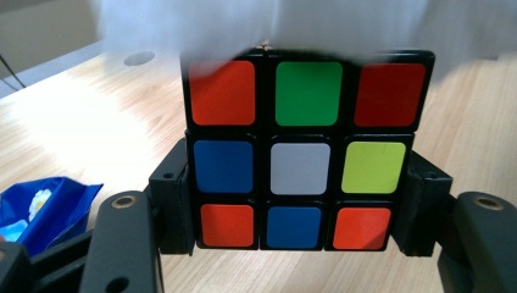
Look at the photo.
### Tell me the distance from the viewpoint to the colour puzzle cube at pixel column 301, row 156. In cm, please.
7.4 cm.

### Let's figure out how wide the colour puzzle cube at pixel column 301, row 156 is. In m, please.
0.061 m.

